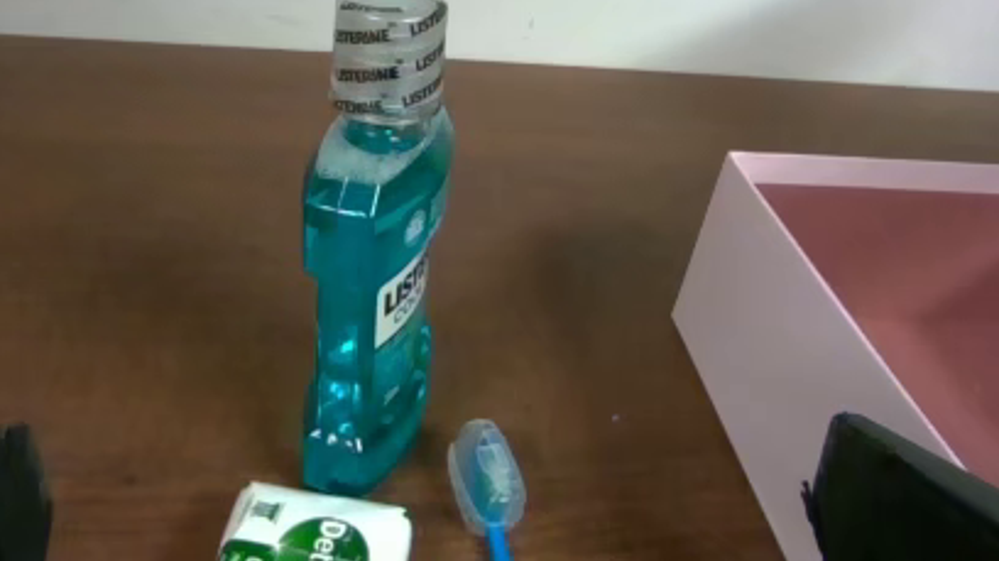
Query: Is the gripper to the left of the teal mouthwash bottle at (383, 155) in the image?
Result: no
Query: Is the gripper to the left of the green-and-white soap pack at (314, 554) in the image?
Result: no
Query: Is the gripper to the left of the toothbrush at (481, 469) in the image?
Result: yes
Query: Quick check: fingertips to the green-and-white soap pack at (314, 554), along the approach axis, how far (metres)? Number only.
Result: 0.087
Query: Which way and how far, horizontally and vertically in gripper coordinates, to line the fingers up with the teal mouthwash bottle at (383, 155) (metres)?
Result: left: 0.015, down: 0.020
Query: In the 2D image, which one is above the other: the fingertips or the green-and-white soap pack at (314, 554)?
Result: the fingertips
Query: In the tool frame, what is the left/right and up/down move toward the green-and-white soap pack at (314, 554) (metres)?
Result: left: 0.035, down: 0.126
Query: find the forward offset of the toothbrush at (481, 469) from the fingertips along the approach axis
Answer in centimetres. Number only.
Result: 13.3
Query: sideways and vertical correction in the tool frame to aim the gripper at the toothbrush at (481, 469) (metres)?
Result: right: 0.015, down: 0.139
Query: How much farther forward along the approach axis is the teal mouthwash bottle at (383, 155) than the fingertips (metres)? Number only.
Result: 0.134
